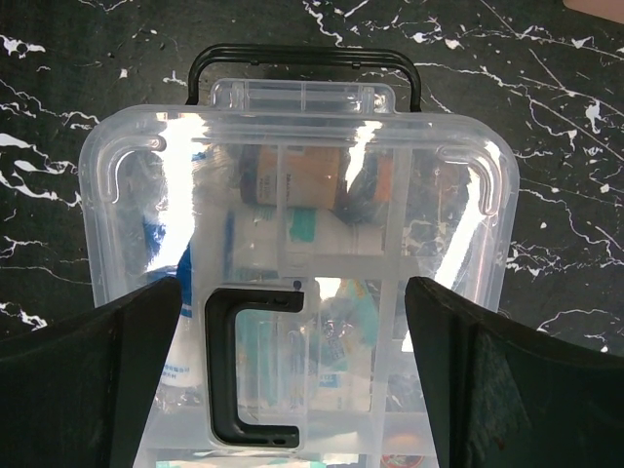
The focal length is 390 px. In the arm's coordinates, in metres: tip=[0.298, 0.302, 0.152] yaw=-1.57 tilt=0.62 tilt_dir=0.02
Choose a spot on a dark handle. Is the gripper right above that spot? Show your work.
Dark handle: at (252, 54)
Where the gripper would land: (292, 275)
Gap right in the image ≈ -0.031 m
Gap up in the image ≈ 0.108 m
Image right, in the arm's axes = (cos(yaw), sin(yaw)) = (cos(-1.57), sin(-1.57)) = (0.001, -1.000)
Image up, in the arm's axes = (-sin(yaw), cos(yaw)) = (1.000, 0.001)
Move = gap right × image right + gap up × image up = -0.031 × (0.001, -1.000) + 0.108 × (1.000, 0.001) = (0.108, 0.031) m
New position = tip + move = (0.298, 0.302) + (0.108, 0.031) = (0.406, 0.333) m
Distance to move = √(0.108² + 0.031²) = 0.112 m
Lined up (within 0.02 m)? 0.112 ≥ 0.02, so no
